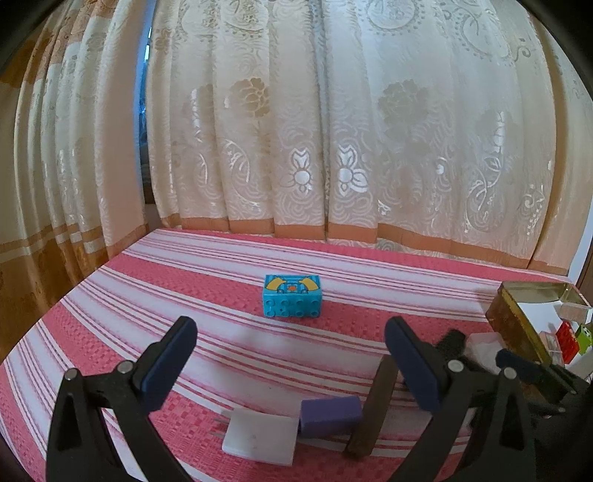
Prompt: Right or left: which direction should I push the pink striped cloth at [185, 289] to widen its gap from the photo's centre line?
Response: left

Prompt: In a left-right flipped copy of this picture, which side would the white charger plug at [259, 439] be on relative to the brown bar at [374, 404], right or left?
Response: right

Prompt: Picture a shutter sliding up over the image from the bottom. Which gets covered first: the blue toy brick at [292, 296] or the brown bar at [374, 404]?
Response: the brown bar

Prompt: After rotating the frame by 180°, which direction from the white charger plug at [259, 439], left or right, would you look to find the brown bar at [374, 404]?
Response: left

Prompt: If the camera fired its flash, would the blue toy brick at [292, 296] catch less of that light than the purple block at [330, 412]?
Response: yes

